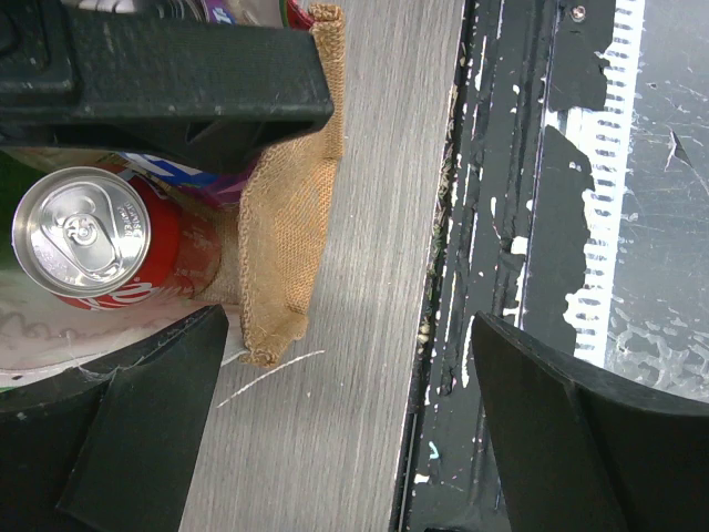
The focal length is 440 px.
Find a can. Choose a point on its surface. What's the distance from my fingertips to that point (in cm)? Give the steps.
Where the fingertips would meet: at (348, 316), depth ≈ 14.9 cm
Can: at (102, 238), depth ≈ 17.4 cm
Ahead = object depth - fingertip depth = 17.4 - 14.9 = 2.5 cm
Right of the fingertips ≈ -10.0 cm
Down from the fingertips ≈ -2.8 cm
Total distance = sqrt(ahead^2 + right^2 + down^2) = sqrt(2.5^2 + (-10.0)^2 + (-2.8)^2) = 10.7 cm
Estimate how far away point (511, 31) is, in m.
0.32
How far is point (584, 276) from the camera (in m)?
0.31
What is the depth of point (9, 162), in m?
0.20
